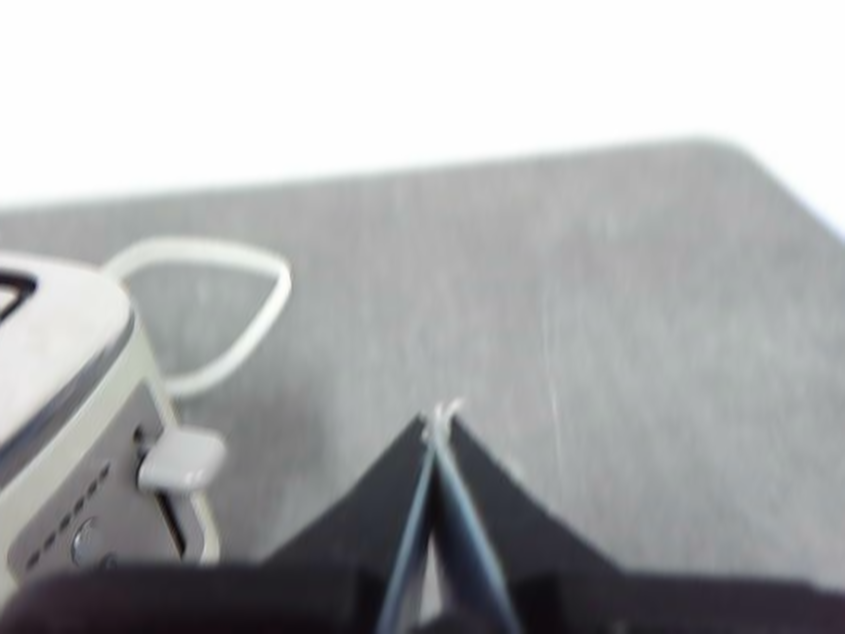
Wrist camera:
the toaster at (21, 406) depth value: 233 millimeters
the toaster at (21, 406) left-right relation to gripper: left
